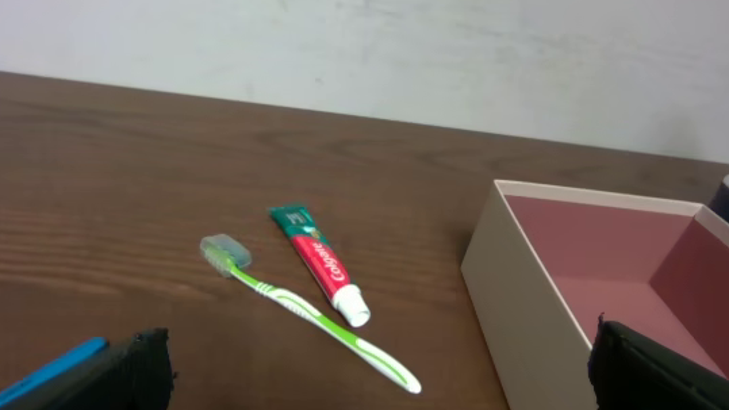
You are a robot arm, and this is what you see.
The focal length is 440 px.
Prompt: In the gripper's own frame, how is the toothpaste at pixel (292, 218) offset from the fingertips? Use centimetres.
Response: In the end effector's own frame, reaching the toothpaste at pixel (292, 218) takes a move of 7 centimetres left, 11 centimetres down and 26 centimetres forward.

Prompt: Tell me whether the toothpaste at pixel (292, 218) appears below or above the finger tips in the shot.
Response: The toothpaste at pixel (292, 218) appears above the finger tips in the shot.

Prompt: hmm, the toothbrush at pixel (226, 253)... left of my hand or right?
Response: Left, no doubt.

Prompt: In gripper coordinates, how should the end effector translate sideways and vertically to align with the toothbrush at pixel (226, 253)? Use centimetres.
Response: The gripper should go 11 centimetres left and 11 centimetres down.

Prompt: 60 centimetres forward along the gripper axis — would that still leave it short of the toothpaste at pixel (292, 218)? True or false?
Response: false

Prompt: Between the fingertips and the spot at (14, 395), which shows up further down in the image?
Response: The spot at (14, 395) is further down in the image.

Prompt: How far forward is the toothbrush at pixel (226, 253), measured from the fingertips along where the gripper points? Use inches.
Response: Close to 8 inches.

